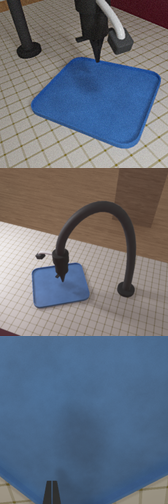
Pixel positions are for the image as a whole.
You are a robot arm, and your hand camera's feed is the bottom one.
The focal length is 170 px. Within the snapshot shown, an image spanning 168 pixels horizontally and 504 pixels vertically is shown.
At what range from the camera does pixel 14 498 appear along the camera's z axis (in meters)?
0.25

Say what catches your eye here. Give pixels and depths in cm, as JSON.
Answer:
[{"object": "tray", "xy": [74, 377], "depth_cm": 17.4}]

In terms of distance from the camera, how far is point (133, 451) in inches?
9.04

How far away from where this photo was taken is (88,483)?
9.73 inches

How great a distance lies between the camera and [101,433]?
21.1cm

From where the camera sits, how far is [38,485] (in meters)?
0.24

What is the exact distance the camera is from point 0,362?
155 millimetres

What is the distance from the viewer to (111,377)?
0.18 m
